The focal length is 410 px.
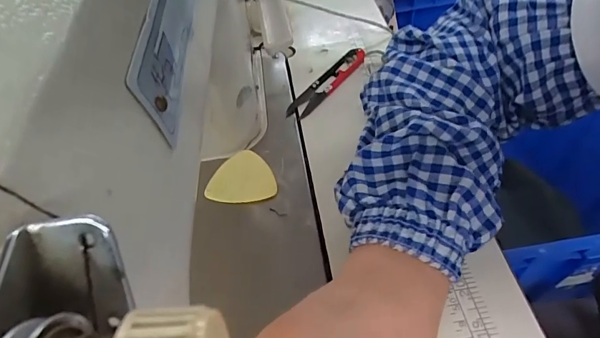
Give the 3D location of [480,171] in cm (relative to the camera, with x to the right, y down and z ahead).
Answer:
(11.8, 0.2, 26.8)

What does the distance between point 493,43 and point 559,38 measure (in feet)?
0.13

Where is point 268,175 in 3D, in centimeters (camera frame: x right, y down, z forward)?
(-2.5, 0.5, 32.6)

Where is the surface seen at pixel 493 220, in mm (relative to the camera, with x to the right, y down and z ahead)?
(114, 30, 243)

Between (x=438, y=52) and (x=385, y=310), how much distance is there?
189mm

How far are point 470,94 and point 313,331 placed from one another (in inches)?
7.46

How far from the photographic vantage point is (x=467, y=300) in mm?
255

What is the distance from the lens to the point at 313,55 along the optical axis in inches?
16.96

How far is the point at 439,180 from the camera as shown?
24.1cm

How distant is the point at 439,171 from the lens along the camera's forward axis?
241 mm

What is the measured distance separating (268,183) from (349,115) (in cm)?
10.4

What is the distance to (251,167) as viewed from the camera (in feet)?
1.09

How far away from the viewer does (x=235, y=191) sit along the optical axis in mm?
318

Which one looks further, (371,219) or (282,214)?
(282,214)

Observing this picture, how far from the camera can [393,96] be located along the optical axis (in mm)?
286

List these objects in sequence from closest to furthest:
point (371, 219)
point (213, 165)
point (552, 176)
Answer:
point (371, 219)
point (213, 165)
point (552, 176)

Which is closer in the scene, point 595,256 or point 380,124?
point 380,124

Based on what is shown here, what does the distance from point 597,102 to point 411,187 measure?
15.4cm

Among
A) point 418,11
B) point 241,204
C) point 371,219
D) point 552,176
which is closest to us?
point 371,219

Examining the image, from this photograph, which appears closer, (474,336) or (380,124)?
(474,336)

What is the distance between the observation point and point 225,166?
333 mm

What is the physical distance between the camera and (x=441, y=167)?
0.24m

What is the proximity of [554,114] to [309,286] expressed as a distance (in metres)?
0.22
